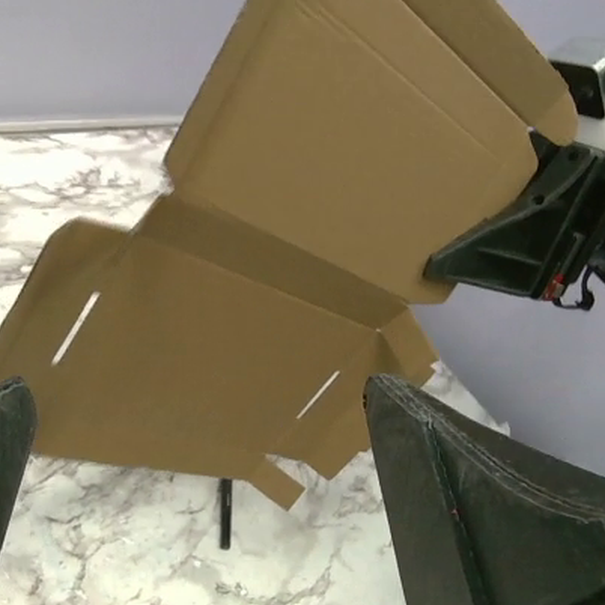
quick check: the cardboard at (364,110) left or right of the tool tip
Right, that's it.

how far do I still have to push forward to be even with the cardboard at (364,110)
The cardboard at (364,110): 177 millimeters.

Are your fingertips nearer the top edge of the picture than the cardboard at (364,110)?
No.

